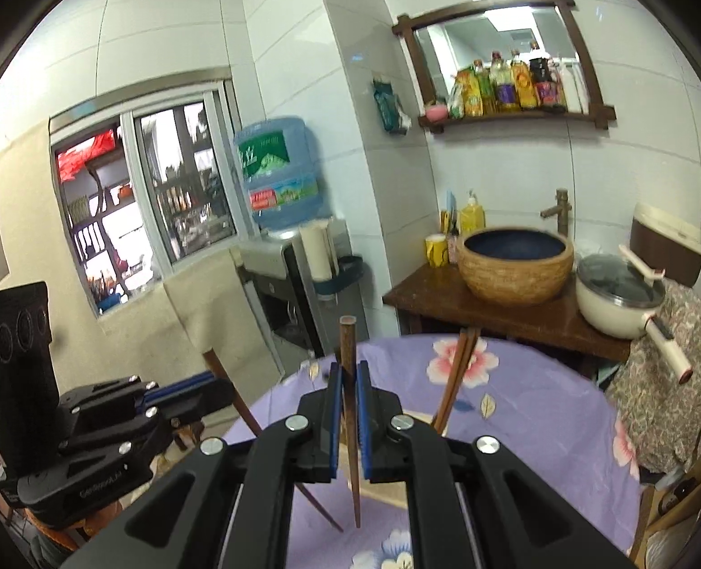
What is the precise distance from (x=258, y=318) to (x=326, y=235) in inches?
21.90

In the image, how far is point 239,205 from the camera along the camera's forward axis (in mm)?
1045

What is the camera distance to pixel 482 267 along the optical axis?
659 mm

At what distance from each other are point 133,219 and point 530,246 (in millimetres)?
1448

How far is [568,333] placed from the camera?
509mm

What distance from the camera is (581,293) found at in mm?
499

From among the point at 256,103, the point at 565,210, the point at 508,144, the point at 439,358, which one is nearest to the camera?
the point at 439,358

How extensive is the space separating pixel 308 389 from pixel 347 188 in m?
0.654

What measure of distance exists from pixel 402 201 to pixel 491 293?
45.8cm

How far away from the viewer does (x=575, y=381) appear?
0.374 metres

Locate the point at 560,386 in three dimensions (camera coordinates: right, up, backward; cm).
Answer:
(39.5, -18.5, -38.2)

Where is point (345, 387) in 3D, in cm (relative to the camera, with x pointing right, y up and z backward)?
(-0.2, -4.6, -11.9)

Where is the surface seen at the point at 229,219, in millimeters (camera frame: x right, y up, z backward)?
(-505, 279, -1063)

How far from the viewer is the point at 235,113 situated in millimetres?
921

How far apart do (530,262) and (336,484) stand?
2.090 feet

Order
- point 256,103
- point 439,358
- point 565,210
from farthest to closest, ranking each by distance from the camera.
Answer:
point 256,103 > point 565,210 > point 439,358

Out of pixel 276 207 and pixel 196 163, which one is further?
pixel 196 163

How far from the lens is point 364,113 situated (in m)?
0.760

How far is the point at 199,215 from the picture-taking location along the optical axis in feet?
3.238

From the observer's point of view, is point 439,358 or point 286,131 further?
point 286,131

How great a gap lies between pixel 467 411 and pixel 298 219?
0.765 m

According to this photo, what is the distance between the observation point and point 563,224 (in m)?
0.700

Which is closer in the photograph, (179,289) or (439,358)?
(439,358)
